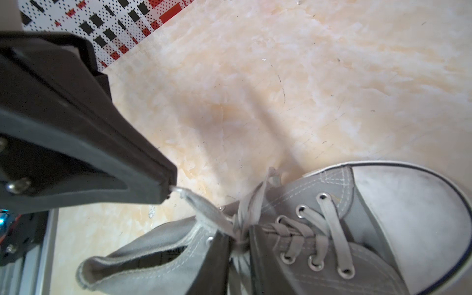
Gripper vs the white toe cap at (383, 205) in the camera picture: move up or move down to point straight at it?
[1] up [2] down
1
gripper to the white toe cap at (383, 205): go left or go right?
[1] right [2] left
1
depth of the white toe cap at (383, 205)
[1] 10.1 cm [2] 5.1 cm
1
